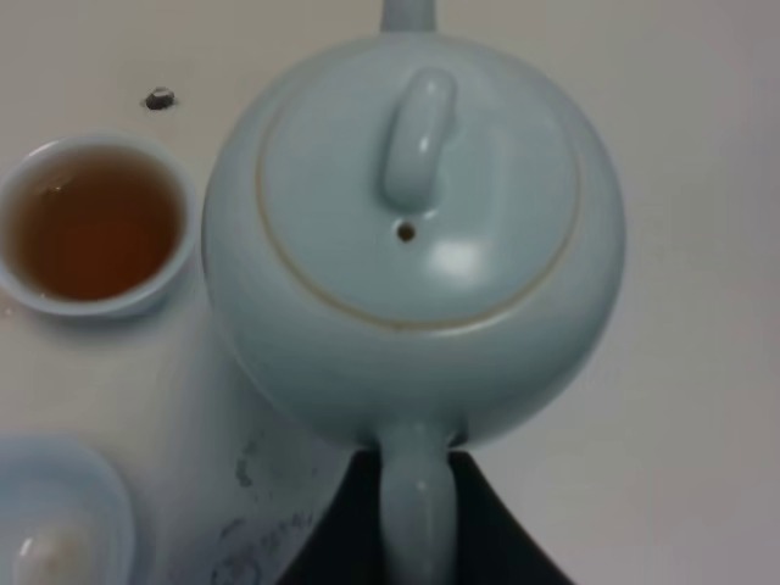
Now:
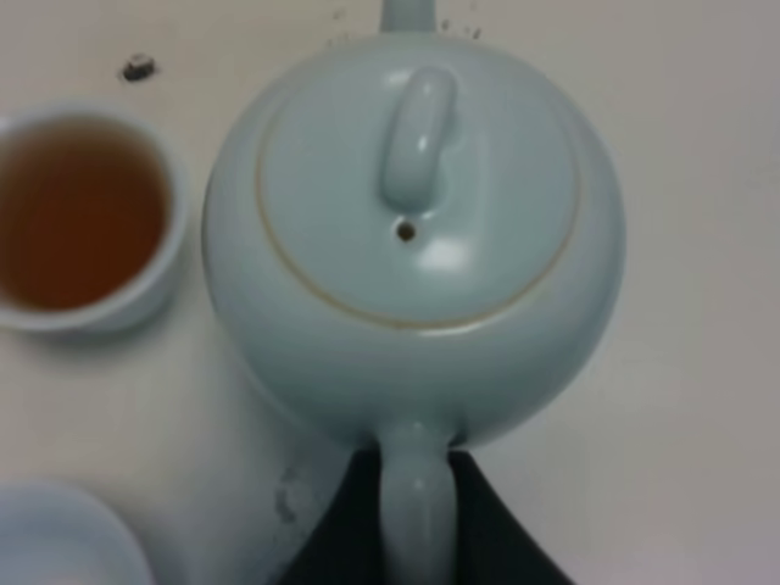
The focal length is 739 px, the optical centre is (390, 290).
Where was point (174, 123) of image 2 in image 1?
[186, 150]
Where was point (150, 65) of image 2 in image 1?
[170, 97]
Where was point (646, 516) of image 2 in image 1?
[536, 516]
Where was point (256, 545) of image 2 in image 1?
[220, 509]
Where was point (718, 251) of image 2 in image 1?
[621, 309]
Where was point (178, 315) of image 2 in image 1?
[174, 314]
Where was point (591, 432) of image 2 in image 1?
[501, 444]
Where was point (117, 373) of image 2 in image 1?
[119, 357]
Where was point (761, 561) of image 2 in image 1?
[622, 561]
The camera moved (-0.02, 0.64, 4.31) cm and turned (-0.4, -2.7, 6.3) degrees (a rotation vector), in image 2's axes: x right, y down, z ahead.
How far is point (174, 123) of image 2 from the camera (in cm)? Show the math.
In image 1: (186, 150)
Lens distortion: small
Without the rotation = (186, 150) rotated by (0.4, 2.7, -6.3) degrees = (209, 167)
Parallax in y = 167 − 123 = 44 px
Pixels from centre = 167 − 290 = -123 px
Depth = (focal length × move down − pixels from centre × move ahead) / parallax = (739 × 0.64 − (-123) × 4.31) / 44 = (472.96 − (-530.13)) / 44 = 1003.09 / 44 = 22.8 cm
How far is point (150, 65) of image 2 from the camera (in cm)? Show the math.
In image 1: (170, 97)
Lens distortion: small
Without the rotation = (170, 97) rotated by (0.4, 2.7, -6.3) degrees = (187, 117)
Parallax in y = 117 − 65 = 52 px
Pixels from centre = 117 − 290 = -173 px
Depth = (focal length × move down − pixels from centre × move ahead) / parallax = (739 × 0.64 − (-173) × 4.31) / 52 = (472.96 − (-745.63)) / 52 = 1218.59 / 52 = 23.4 cm
